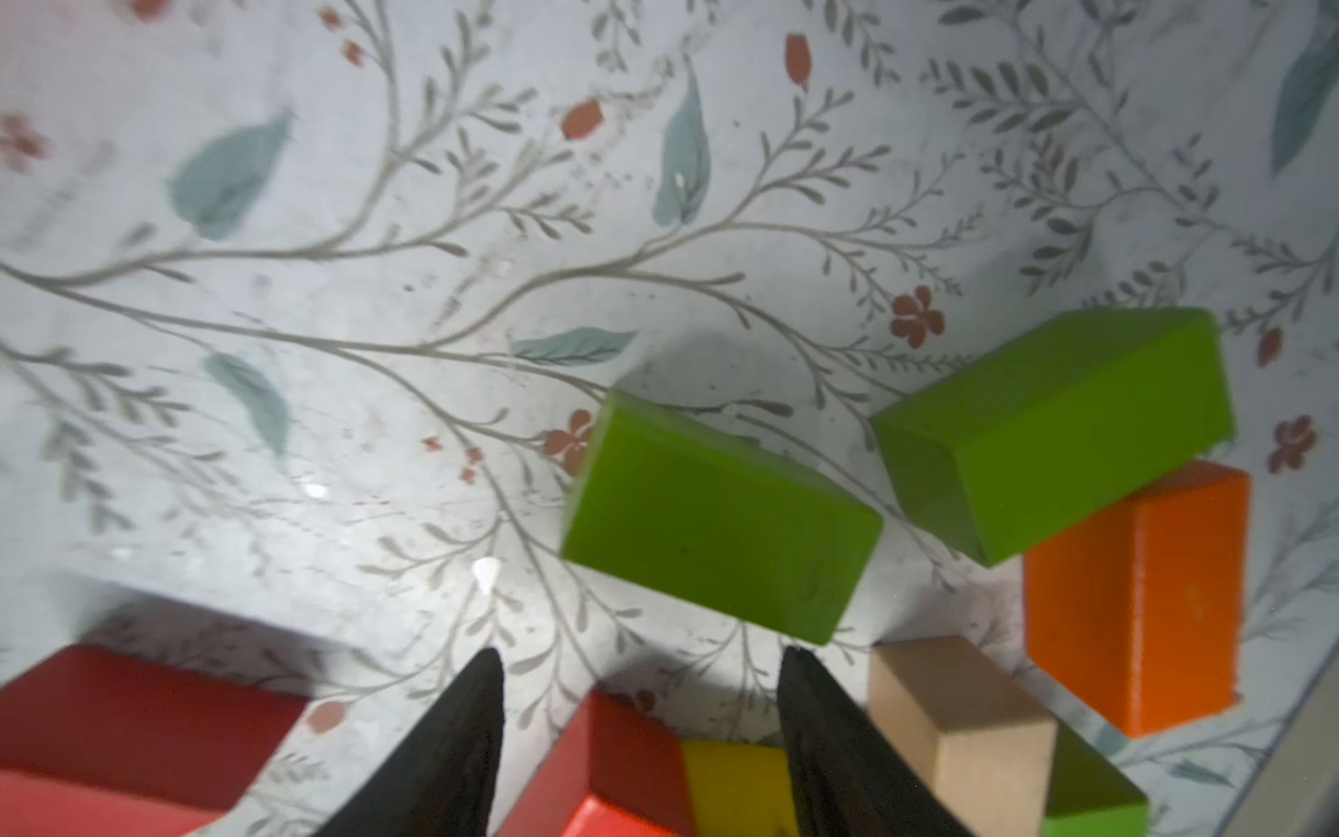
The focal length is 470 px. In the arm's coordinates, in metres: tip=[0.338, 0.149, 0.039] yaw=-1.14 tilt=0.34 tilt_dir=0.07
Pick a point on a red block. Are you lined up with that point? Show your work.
Red block: pixel (137, 748)
Going straight down, the gripper lands at: (637, 596)
Error right in the picture ≈ -0.105 m
Error up in the picture ≈ -0.016 m
Picture right, in the arm's axes = (cos(yaw), sin(yaw)) = (cos(-1.14), sin(-1.14)) = (0.418, -0.909)
Picture up, in the arm's axes = (-sin(yaw), cos(yaw)) = (0.909, 0.418)
Move = error right × picture right + error up × picture up = -0.105 × (0.418, -0.909) + (-0.016) × (0.909, 0.418) = (-0.058, 0.089) m
Goal = tip + move = (0.338, 0.149) + (-0.058, 0.089) = (0.280, 0.238) m
Length of the move = √((-0.058)² + 0.089²) = 0.106 m
Lined up (within 0.02 m)? 0.106 ≥ 0.02, so no
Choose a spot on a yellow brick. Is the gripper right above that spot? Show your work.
Yellow brick: pixel (736, 774)
Going straight down, the gripper lands at: (637, 596)
Error right in the picture ≈ 0.027 m
Error up in the picture ≈ -0.045 m
Picture right, in the arm's axes = (cos(yaw), sin(yaw)) = (cos(-1.14), sin(-1.14)) = (0.418, -0.909)
Picture up, in the arm's axes = (-sin(yaw), cos(yaw)) = (0.909, 0.418)
Move = error right × picture right + error up × picture up = 0.027 × (0.418, -0.909) + (-0.045) × (0.909, 0.418) = (-0.030, -0.043) m
Goal = tip + move = (0.338, 0.149) + (-0.030, -0.043) = (0.308, 0.106) m
Length of the move = √((-0.030)² + (-0.043)²) = 0.052 m
Lined up (within 0.02 m)? 0.052 ≥ 0.02, so no
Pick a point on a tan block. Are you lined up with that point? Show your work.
Tan block: pixel (959, 722)
Going straight down, the gripper lands at: (637, 596)
Error right in the picture ≈ 0.074 m
Error up in the picture ≈ -0.020 m
Picture right, in the arm's axes = (cos(yaw), sin(yaw)) = (cos(-1.14), sin(-1.14)) = (0.418, -0.909)
Picture up, in the arm's axes = (-sin(yaw), cos(yaw)) = (0.909, 0.418)
Move = error right × picture right + error up × picture up = 0.074 × (0.418, -0.909) + (-0.020) × (0.909, 0.418) = (0.013, -0.076) m
Goal = tip + move = (0.338, 0.149) + (0.013, -0.076) = (0.351, 0.073) m
Length of the move = √(0.013² + (-0.076)²) = 0.077 m
Lined up (within 0.02 m)? 0.077 ≥ 0.02, so no
